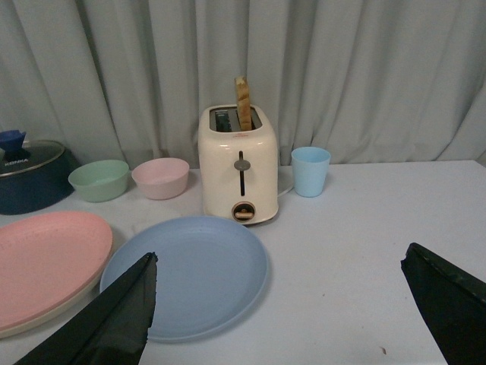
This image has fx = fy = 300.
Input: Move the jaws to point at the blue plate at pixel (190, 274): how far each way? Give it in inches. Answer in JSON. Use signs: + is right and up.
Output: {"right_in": -3.3, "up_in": -10.3}
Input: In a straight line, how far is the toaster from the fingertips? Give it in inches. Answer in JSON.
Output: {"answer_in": 14.9}
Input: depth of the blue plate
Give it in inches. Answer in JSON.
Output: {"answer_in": 17.2}
